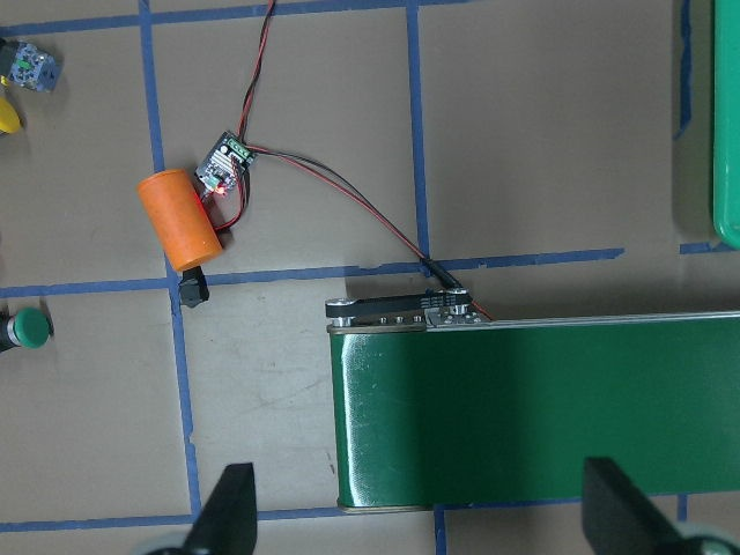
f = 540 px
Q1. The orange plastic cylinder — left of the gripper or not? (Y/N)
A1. Y.

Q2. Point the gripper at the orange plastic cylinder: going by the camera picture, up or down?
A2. Up.

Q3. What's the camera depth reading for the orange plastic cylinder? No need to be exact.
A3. 18 inches.

